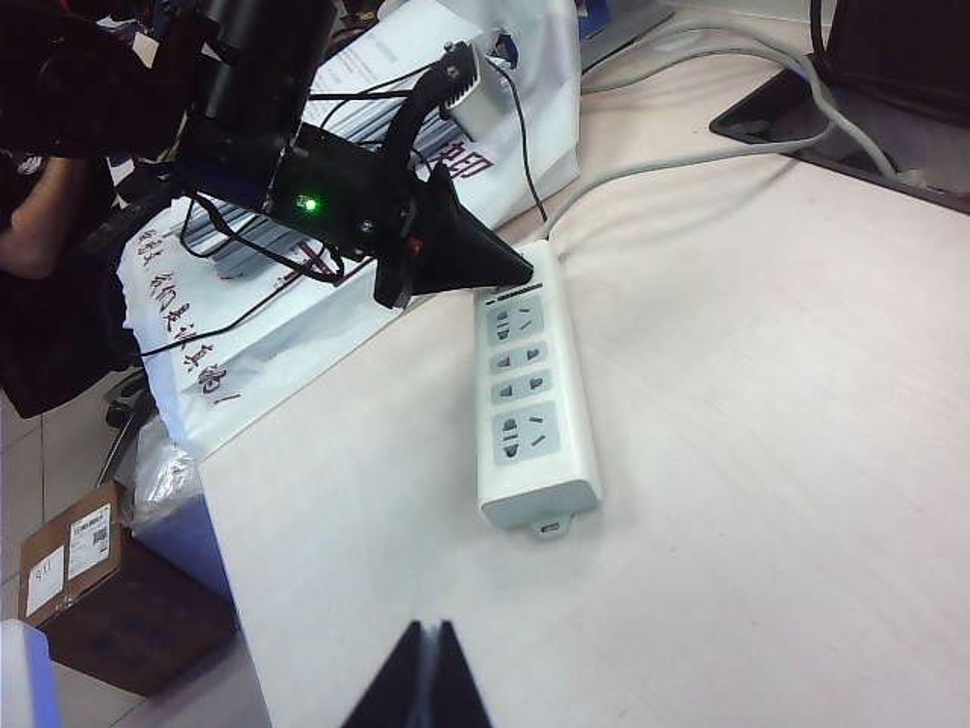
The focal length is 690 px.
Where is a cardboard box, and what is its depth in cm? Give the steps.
Position in the image: (123, 618)
Edge pixels: (43, 526), (179, 673)
Span in pixels = √((179 - 43)² + (673 - 526)²) = 200 px
True span ≈ 36.9 cm
Distance = focal length · true span / span in pixels = 690 · 36.9 / 200 = 127.3 cm
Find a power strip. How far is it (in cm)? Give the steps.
Position in the image: (537, 455)
Edge pixels: (475, 401), (581, 382)
Span in pixels = √((581 - 475)² + (401 - 382)²) = 108 px
True span ≈ 5.8 cm
Distance = focal length · true span / span in pixels = 690 · 5.8 / 108 = 37.1 cm
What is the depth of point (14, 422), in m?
2.251
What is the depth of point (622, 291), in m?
0.445
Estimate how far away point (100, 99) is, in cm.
30.6
